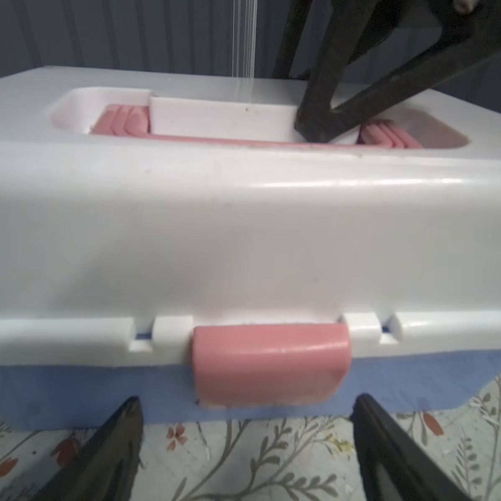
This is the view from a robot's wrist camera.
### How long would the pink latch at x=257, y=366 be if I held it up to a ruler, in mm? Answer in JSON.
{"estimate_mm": 48}

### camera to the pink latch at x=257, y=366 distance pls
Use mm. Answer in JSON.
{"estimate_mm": 84}

